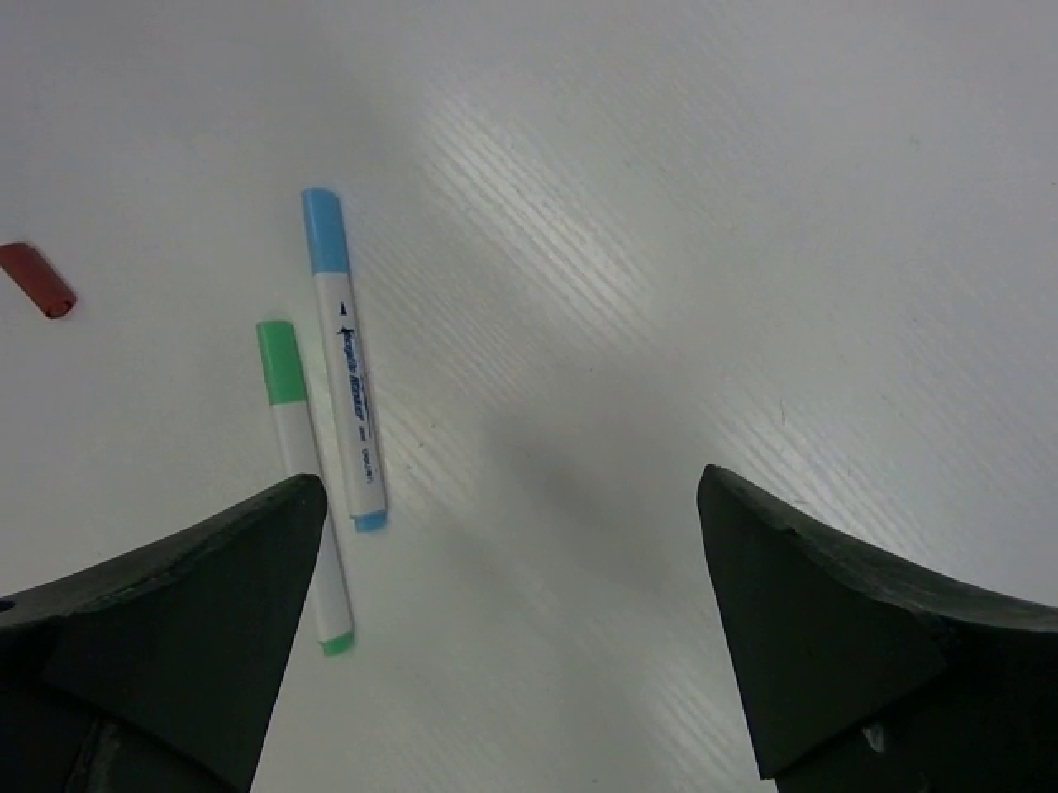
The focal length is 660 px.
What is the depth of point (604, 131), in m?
0.220
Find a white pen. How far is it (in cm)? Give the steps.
Pixel: (324, 230)
Endpoints: (318, 189), (371, 530)
Size in pixels = sqrt((371 - 318)^2 + (530 - 189)^2) = 345 px
Actual size: about 12.2 cm
Depth = focal length * actual size / size in pixels = 660 * 12.2 / 345 = 23.3 cm
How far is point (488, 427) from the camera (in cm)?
23.0
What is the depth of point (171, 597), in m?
0.087
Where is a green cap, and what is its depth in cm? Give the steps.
Pixel: (281, 362)
Endpoints: (273, 321), (288, 402)
Size in pixels = sqrt((288 - 273)^2 + (402 - 321)^2) = 82 px
Actual size: about 3.0 cm
Depth = focal length * actual size / size in pixels = 660 * 3.0 / 82 = 24.1 cm
